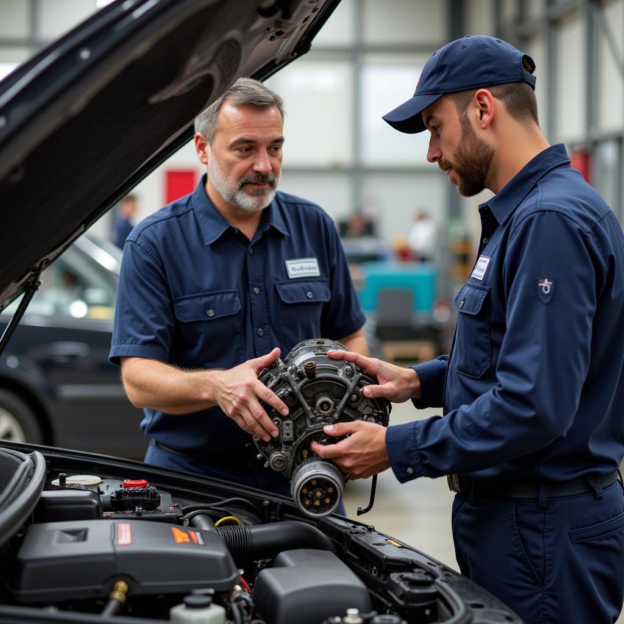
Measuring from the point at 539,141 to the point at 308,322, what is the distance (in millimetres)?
937

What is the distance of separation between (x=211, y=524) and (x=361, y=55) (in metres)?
15.6

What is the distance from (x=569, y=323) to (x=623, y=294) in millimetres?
203

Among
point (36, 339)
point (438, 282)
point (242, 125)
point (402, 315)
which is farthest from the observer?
point (438, 282)

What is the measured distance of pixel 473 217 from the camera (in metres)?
15.7

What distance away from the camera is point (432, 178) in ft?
54.1

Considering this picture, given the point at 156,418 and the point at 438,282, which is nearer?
the point at 156,418

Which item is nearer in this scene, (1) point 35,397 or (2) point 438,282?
(1) point 35,397

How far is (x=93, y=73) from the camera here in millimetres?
1186

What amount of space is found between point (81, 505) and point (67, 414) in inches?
131

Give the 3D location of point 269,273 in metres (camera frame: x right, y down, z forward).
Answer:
(-0.12, -0.11, 2.44)

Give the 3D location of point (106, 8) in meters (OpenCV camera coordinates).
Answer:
(-0.30, -0.45, 1.24)

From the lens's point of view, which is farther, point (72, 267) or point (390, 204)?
point (390, 204)

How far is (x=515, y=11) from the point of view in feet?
46.4

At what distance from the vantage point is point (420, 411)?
779 centimetres

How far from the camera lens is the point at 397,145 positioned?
1636 centimetres

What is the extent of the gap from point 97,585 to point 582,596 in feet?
2.99

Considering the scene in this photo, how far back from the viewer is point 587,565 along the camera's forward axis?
64.0 inches

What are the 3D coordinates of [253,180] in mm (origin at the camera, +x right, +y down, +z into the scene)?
(-165, -374, 2391)

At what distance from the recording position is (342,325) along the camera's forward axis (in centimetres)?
261

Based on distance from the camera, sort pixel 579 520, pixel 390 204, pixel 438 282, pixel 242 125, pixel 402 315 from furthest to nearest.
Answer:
1. pixel 390 204
2. pixel 438 282
3. pixel 402 315
4. pixel 242 125
5. pixel 579 520

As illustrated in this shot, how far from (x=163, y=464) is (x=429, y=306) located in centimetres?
865

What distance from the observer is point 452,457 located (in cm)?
157
